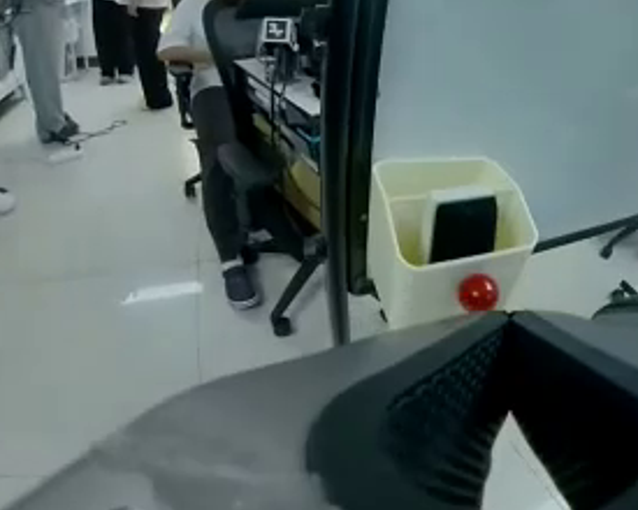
Query: camera-to-surface at x=221, y=221 minus camera-to-box at x=439, y=242? Answer in mm.
Result: 1225 mm.
Query: Please tell me the depth of the surface at x=342, y=223 as seen from the camera. Answer in mm.
Result: 323 mm.
Query: how much further is the surface at x=527, y=168 than the surface at x=279, y=374 from the cam
Answer in mm.
Result: 232 mm.
Query: Estimate the real-world distance between the box at x=439, y=242 and the surface at x=221, y=221. Answer in mm.
Result: 1314 mm.
Query: What's the depth of the surface at x=353, y=179 in this frame? Answer in mm.
Result: 295 mm.
Query: Measure the straight-line distance from the surface at x=279, y=374 to the surface at x=342, y=223. Answer in mm.
Result: 247 mm.
Query: Determine the additional camera distance of the surface at x=265, y=253 over the surface at x=404, y=181. Answer in mm.
Result: 1387 mm.
